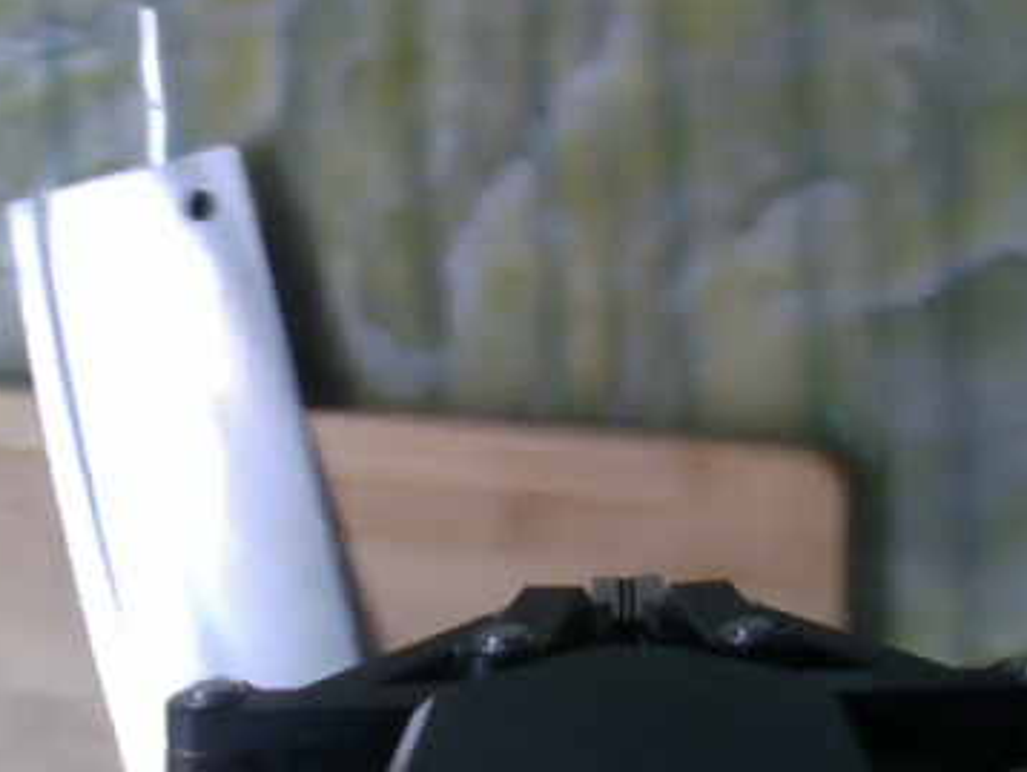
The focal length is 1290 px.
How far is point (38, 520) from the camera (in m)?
0.41
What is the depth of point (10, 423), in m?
0.41
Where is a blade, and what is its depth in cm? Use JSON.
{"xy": [199, 529], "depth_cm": 39.9}
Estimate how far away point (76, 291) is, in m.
0.41
